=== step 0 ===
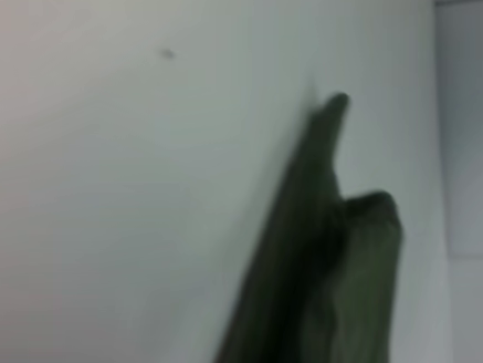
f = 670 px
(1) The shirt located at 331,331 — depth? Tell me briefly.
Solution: About 23.4cm.
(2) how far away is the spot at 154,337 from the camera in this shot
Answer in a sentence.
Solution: It's about 16.3cm away.
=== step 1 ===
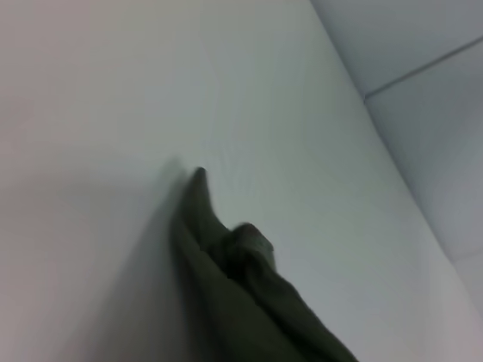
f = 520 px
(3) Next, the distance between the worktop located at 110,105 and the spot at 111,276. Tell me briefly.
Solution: Estimated: 10.3cm.
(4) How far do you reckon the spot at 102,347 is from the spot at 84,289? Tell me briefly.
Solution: Roughly 2.6cm.
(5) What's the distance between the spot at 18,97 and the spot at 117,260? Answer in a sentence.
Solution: I'd say 8.6cm.
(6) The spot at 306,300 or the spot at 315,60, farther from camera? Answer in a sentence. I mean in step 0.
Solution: The spot at 315,60 is further.
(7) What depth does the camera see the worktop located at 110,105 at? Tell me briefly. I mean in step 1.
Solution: Approximately 29.6cm.
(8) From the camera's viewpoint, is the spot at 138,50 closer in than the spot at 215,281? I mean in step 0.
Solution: yes
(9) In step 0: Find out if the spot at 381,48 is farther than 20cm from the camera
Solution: yes
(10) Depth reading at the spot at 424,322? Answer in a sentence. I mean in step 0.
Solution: Its depth is about 73.1cm.
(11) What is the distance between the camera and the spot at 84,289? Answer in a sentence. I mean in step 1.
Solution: It's 22.5cm away.
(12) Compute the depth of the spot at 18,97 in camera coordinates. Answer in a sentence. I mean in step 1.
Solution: I'd estimate 23.9cm.
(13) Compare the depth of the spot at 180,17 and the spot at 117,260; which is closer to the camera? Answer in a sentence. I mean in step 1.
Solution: The spot at 117,260 is closest.
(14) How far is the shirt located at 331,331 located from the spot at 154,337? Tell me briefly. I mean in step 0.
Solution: approx 9.0cm
